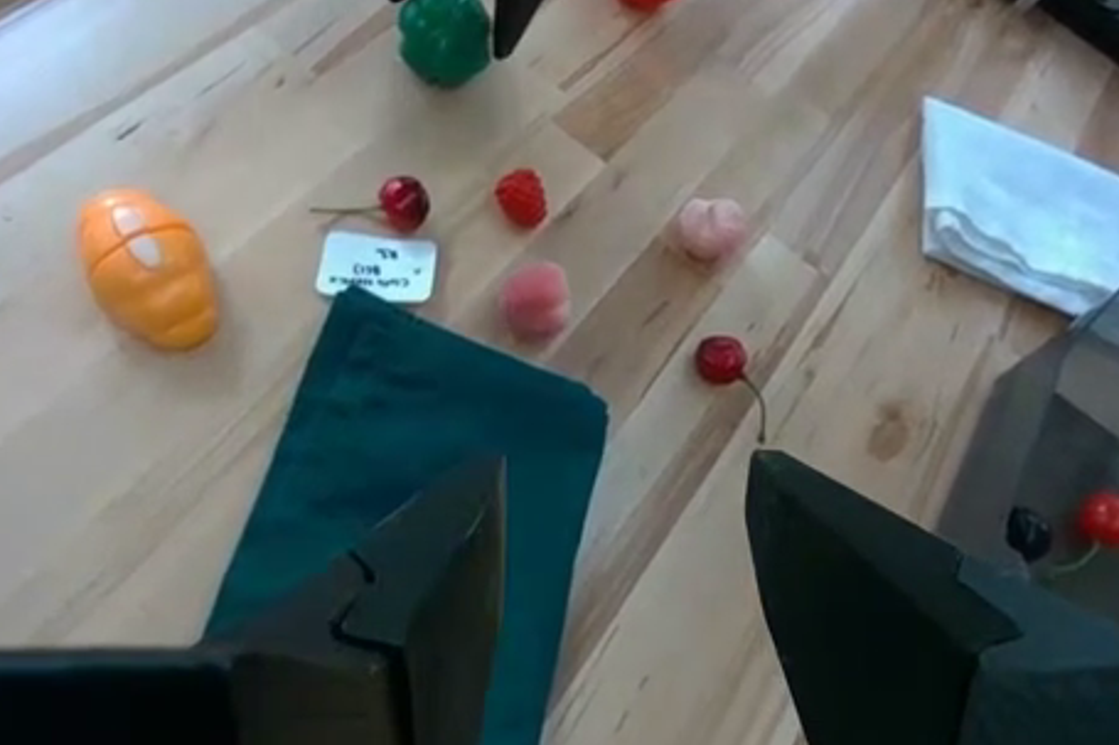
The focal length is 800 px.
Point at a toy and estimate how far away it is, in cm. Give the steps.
Pixel: (138, 247)
Opposite edges: (107, 190), (187, 348)
Size in the image = sqrt((187 - 107)**2 + (348 - 190)**2) = 177 px
Real size ~ 6.9 cm
Distance = focal length * real size / size in the image = 800 * 6.9 / 177 = 31.2 cm
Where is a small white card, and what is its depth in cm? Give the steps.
Pixel: (384, 264)
Opposite edges: (321, 262), (434, 273)
Size in the image = sqrt((434 - 321)**2 + (273 - 262)**2) = 114 px
Real size ~ 5.0 cm
Distance = focal length * real size / size in the image = 800 * 5.0 / 114 = 35.1 cm
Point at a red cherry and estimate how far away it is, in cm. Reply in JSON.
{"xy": [1107, 515], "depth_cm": 38.9}
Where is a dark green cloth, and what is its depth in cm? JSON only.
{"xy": [419, 399], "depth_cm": 32.6}
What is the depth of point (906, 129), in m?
0.500
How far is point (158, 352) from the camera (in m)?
0.318
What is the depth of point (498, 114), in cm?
41.5
